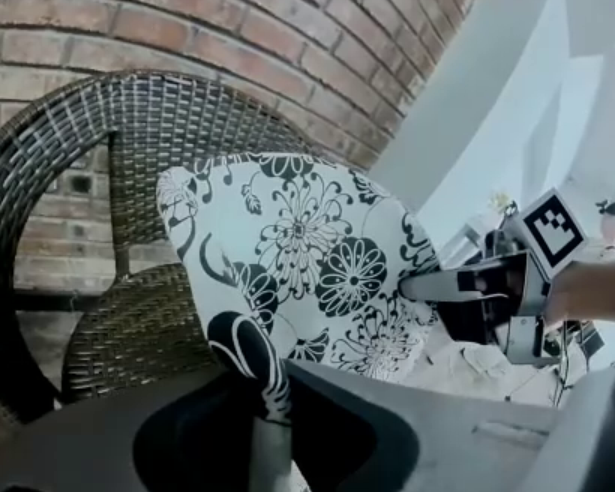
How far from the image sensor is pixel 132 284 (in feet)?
0.987

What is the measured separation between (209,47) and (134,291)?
0.417 meters

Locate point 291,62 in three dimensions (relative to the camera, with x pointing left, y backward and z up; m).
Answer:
(0.018, -0.356, 0.342)

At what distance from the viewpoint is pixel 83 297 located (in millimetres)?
448

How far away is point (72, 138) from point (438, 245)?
0.948 metres

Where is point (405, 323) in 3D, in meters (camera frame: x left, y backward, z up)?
(-0.109, -0.238, -0.084)

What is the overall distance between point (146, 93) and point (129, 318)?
1.036 feet

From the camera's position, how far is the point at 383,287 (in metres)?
0.224

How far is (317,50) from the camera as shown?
359 millimetres

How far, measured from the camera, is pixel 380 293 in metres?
0.224

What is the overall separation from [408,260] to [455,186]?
0.479 m

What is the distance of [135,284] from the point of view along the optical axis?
0.304 m

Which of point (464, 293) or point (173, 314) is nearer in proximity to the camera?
point (464, 293)

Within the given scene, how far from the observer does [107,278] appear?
18.22 inches

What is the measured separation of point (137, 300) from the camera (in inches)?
11.24

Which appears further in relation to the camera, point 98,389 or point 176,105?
point 176,105

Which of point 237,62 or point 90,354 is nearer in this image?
point 90,354
